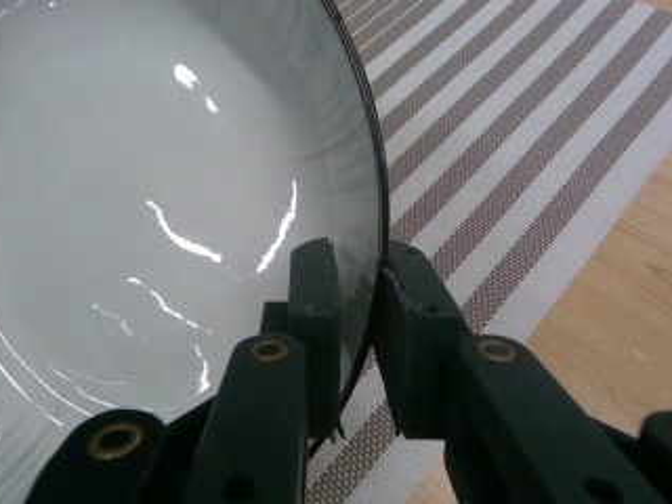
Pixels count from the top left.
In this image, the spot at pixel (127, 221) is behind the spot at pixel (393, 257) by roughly 4.0 centimetres.
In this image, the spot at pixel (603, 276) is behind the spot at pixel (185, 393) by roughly 5.9 centimetres.
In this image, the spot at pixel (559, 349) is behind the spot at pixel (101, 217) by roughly 3.8 centimetres.
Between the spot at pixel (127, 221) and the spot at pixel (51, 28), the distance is 6.5 centimetres.
